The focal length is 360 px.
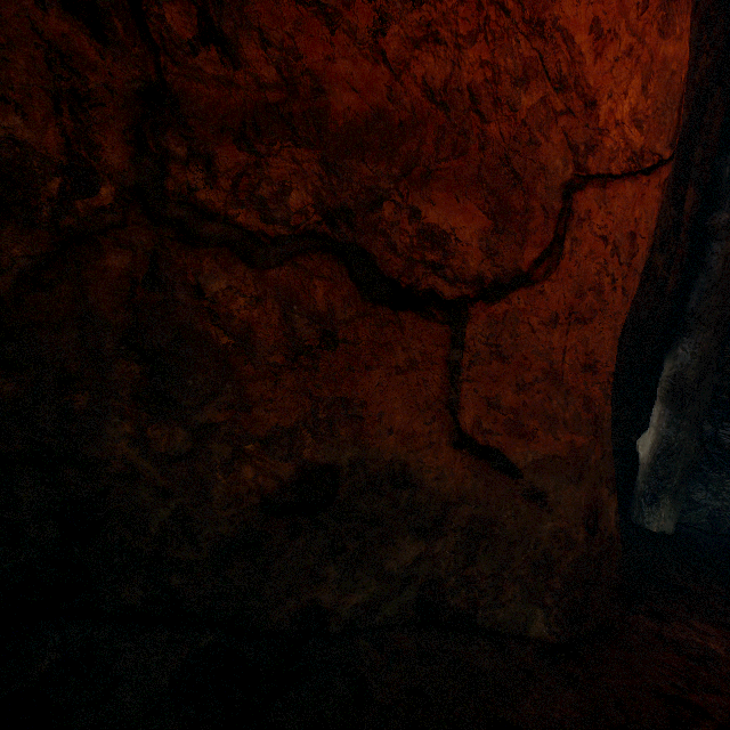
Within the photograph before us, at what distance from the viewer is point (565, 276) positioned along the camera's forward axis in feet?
5.70

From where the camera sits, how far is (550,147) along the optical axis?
1.53 metres

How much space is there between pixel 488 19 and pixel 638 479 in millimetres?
3686

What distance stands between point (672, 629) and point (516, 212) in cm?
201

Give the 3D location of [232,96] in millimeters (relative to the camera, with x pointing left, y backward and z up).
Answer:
(368, -1012, 745)

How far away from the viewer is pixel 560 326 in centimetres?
179

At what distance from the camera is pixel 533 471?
1.64 m

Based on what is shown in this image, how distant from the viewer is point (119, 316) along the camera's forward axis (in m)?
1.02

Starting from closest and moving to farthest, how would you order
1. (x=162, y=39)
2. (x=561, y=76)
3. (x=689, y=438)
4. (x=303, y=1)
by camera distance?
(x=162, y=39)
(x=303, y=1)
(x=561, y=76)
(x=689, y=438)

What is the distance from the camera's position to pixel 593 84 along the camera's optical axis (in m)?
1.58

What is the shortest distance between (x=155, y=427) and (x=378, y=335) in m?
0.80

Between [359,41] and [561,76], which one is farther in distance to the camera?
[561,76]

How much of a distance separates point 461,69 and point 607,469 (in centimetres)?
189

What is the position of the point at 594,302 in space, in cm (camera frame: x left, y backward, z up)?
(-118, -187, 32)

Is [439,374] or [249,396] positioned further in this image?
[439,374]

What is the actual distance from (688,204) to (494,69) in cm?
303

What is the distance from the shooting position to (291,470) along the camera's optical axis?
129 centimetres

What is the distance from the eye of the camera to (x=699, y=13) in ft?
8.55

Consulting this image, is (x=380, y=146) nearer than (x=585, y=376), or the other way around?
(x=380, y=146)

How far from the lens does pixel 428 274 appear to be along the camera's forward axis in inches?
57.7

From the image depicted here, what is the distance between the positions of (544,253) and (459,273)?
1.50 feet

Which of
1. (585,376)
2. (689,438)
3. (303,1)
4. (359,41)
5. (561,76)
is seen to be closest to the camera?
(303,1)

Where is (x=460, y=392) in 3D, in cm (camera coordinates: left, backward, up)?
(-41, -156, -12)
